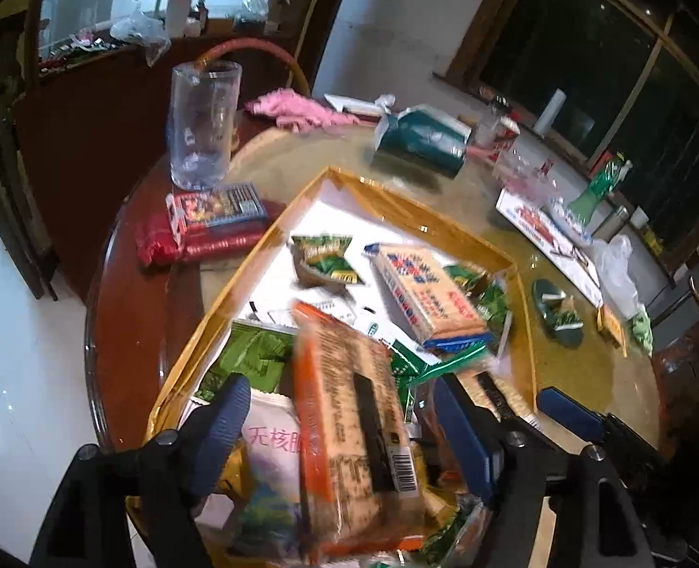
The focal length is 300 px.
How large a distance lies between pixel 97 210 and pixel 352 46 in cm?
159.7

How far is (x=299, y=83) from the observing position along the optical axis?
1.280 meters

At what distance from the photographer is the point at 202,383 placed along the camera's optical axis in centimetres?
14.0

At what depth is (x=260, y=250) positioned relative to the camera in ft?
0.629

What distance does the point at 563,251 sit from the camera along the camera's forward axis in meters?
0.506

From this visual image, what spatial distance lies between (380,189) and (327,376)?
209mm

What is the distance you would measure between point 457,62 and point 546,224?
122.5cm

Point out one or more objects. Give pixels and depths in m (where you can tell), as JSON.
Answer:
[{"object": "card box", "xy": [216, 222], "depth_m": 0.249}, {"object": "clear plastic jar", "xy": [202, 124]}, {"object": "gold-rimmed tray", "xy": [265, 232]}, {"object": "blue-edged cracker pack", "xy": [427, 290], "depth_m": 0.226}, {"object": "orange-edged cracker pack", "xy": [359, 432], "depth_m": 0.118}, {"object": "teal tissue box", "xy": [417, 138], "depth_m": 0.423}]

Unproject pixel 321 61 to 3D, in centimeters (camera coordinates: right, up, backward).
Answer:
(-14.8, 129.1, -139.8)

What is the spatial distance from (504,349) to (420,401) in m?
0.133

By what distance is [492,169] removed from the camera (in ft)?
2.103

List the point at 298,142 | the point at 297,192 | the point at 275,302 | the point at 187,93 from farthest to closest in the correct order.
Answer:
the point at 298,142 → the point at 297,192 → the point at 187,93 → the point at 275,302

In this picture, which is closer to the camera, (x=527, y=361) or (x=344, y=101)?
(x=527, y=361)

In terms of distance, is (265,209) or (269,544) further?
(265,209)

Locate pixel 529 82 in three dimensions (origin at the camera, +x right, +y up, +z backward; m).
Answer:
(0.959, 1.087, -1.126)

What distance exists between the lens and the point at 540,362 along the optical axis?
289mm

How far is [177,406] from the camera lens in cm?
12.3

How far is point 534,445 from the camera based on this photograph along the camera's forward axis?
6.7cm
